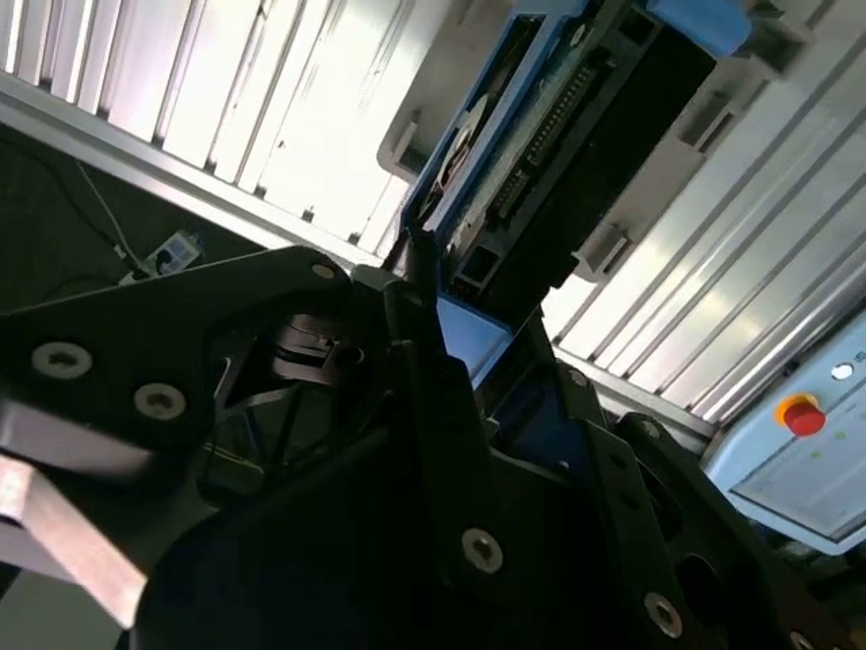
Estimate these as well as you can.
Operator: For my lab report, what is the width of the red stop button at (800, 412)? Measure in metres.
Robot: 0.032 m.
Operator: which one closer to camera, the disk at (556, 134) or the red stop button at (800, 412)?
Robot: The disk.
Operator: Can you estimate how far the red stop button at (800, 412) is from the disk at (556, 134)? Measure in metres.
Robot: 0.474 m.
